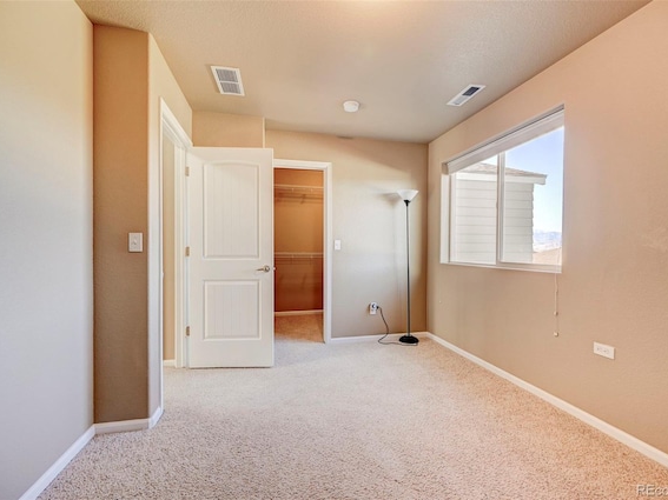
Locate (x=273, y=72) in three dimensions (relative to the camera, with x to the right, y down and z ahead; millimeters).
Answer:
(-455, -1348, 2335)

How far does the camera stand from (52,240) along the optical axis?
1.51 meters

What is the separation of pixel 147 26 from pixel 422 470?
2.94 metres

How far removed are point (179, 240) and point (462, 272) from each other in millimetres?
2861

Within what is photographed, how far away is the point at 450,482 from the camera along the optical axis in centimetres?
147

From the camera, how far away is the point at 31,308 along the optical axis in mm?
1386

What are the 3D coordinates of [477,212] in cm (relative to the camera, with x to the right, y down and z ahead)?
(157, -41, 334)

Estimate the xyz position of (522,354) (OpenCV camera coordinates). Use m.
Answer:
(1.55, 0.86, 2.51)

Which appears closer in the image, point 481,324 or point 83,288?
point 83,288

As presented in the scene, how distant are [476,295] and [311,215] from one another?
128 inches

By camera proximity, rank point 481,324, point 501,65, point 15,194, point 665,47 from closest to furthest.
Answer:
point 15,194 < point 665,47 < point 501,65 < point 481,324

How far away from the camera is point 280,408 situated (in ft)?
7.13

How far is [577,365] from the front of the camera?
2.06 meters

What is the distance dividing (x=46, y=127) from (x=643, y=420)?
3.45 meters

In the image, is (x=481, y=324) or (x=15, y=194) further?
(x=481, y=324)

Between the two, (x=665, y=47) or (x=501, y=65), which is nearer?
(x=665, y=47)

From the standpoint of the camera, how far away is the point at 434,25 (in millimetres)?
1814

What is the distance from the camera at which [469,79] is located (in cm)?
240

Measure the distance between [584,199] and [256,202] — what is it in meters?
2.55

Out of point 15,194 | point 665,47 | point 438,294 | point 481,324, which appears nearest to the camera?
point 15,194

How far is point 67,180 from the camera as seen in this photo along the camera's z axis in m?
1.62

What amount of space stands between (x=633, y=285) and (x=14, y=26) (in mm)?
3284

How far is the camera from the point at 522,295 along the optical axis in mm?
2518
